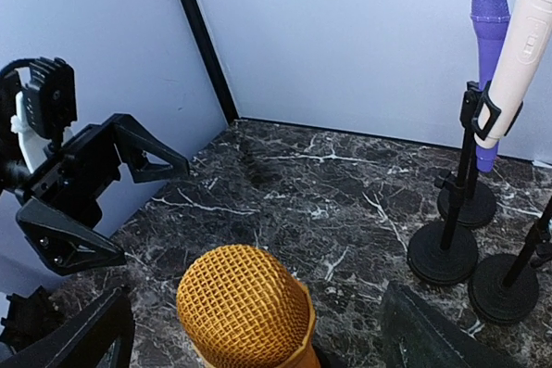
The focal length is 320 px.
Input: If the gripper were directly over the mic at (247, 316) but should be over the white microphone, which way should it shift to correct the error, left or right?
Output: right
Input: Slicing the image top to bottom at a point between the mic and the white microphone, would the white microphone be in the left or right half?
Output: right
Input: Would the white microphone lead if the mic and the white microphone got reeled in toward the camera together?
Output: no
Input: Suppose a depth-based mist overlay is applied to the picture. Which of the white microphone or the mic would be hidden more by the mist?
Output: the white microphone
